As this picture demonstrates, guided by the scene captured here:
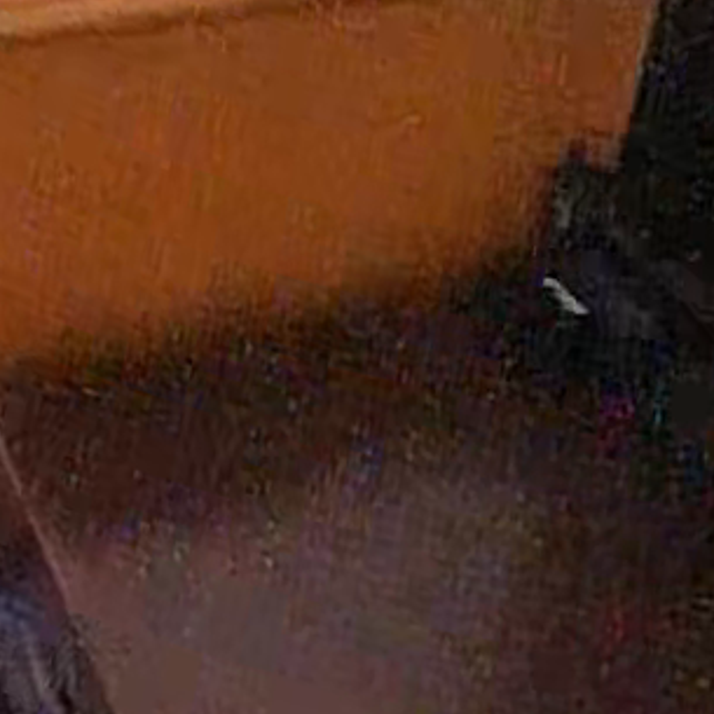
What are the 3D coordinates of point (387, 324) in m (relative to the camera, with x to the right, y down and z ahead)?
(0.018, -0.020, 0.875)

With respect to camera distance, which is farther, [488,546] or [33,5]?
[488,546]

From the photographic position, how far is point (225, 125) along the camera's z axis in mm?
850

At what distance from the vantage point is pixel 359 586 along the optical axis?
0.945 m

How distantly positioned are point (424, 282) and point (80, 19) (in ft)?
0.856

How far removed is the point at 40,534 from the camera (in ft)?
3.034

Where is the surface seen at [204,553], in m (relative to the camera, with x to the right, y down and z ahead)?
(-0.098, 0.127, 0.921)

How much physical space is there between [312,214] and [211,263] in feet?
0.229

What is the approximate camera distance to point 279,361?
89.5 cm

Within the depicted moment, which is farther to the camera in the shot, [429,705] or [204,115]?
[429,705]

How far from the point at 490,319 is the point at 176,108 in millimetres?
231

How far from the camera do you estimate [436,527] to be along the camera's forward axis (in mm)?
910

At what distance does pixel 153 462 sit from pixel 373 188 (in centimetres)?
22.8

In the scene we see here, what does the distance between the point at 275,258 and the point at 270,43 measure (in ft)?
0.425

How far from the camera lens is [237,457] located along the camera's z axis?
0.921 meters

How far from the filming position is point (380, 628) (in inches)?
36.24

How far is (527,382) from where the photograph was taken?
88.6 centimetres

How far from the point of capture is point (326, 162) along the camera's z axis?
0.861 meters

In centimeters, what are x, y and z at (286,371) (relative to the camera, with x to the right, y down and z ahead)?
(-4.4, 0.9, 89.8)

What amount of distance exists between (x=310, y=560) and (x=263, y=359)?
143 millimetres
